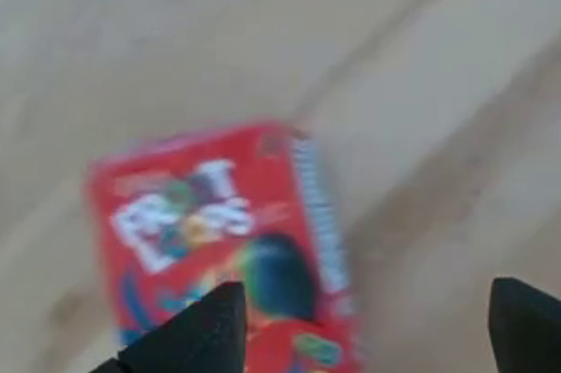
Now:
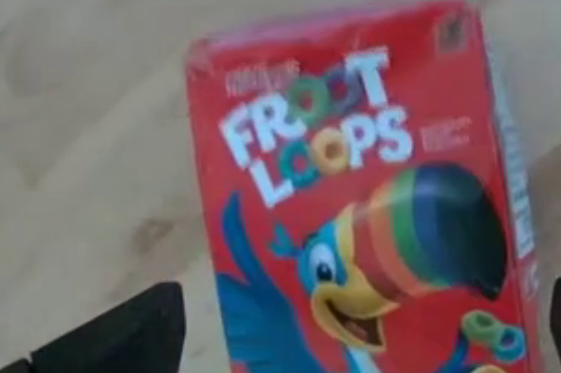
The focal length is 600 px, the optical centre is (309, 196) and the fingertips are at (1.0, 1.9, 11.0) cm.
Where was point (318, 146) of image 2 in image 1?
[186, 228]
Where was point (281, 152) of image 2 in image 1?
[161, 234]
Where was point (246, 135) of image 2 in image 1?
[134, 224]
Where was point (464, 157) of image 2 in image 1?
[286, 228]
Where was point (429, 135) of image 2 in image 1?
[262, 215]
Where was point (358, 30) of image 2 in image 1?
[207, 145]
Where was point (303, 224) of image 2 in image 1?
[181, 284]
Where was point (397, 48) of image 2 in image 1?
[234, 157]
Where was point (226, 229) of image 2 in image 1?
[125, 294]
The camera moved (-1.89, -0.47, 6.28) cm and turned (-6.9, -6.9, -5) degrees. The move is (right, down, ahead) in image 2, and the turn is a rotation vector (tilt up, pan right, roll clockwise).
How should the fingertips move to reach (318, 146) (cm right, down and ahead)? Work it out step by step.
Match in image 1: (186, 228)
Lens distortion: small
With the camera's turn undone = (186, 228) rotated by (6.9, 6.9, 5) degrees = (261, 148)
Shift in x = 261 - 318 = -57 px
Pixels from centre = 261 - 309 = -48 px
Depth = (focal length · move right - pixels from centre · move ahead) / shift = (600 · (-1.89) - (-48) · 6.28) / (-57) = (-1134 - (-301.44)) / (-57) = -832.56 / (-57) = 14.6 cm
Right of the camera = (x - centre x) · depth / focal length = (318 - 309) · 14.6 / 600 = 0.2 cm
Down from the camera = (y - centre y) · depth / focal length = (146 - 196) · 14.6 / 600 = -1.2 cm
From the fingertips = (right, down, depth) - fingertips = (0.2, -1.2, 14.6) - (1.0, 1.9, 11.0) = (-0.8, -3.1, 3.6) cm
Between the fingers? no
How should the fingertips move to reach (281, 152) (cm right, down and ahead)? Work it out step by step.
Match in image 1: (161, 234)
Lens distortion: small
With the camera's turn undone = (161, 234) rotated by (6.9, 6.9, 5) degrees = (236, 152)
Shift in x = 236 - 281 = -45 px
Pixels from centre = 236 - 309 = -73 px
Depth = (focal length · move right - pixels from centre · move ahead) / shift = (600 · (-1.89) - (-73) · 6.28) / (-45) = (-1134 - (-458.44)) / (-45) = -675.56 / (-45) = 15.0 cm
Right of the camera = (x - centre x) · depth / focal length = (281 - 309) · 15.0 / 600 = -0.7 cm
Down from the camera = (y - centre y) · depth / focal length = (152 - 196) · 15.0 / 600 = -1.1 cm
From the fingertips = (right, down, depth) - fingertips = (-0.7, -1.1, 15.0) - (1.0, 1.9, 11.0) = (-1.7, -3.0, 4.0) cm
Between the fingers? no
